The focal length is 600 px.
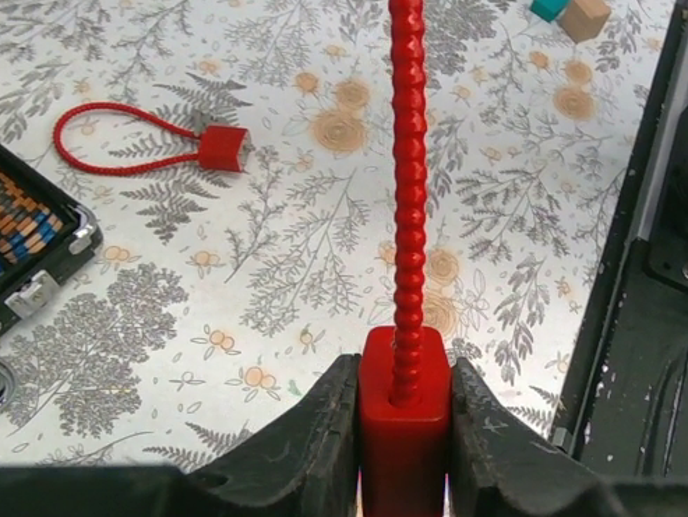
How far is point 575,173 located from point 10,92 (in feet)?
1.481

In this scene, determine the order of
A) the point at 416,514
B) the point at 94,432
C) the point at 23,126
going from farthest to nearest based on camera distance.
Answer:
the point at 23,126 > the point at 94,432 > the point at 416,514

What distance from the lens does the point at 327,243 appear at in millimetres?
449

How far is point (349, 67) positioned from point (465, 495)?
0.488 meters

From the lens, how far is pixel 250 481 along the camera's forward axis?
0.073 m

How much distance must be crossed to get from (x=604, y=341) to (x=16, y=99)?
479 millimetres

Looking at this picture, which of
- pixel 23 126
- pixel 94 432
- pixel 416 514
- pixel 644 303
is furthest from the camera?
pixel 23 126

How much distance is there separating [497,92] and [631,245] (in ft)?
0.591

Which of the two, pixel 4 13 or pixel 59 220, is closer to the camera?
pixel 59 220

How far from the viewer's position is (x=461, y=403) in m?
0.107

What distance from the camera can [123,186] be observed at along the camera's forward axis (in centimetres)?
45.8

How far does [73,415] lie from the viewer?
1.243 ft

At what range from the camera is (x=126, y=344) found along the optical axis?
0.402 m

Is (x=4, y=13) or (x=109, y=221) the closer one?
(x=109, y=221)

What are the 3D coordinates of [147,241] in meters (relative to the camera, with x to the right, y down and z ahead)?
(-0.136, -0.011, 0.439)

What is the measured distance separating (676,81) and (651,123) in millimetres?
65

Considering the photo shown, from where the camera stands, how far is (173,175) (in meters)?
0.466

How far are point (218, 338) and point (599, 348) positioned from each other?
27.4 cm

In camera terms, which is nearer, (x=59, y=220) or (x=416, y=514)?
(x=416, y=514)

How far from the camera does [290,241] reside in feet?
1.468

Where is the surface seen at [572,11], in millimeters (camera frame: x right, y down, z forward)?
(222, -238, 570)

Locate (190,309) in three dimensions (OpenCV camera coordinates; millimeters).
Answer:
(-102, 35, 417)

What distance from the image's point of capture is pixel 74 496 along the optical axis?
3.5 cm
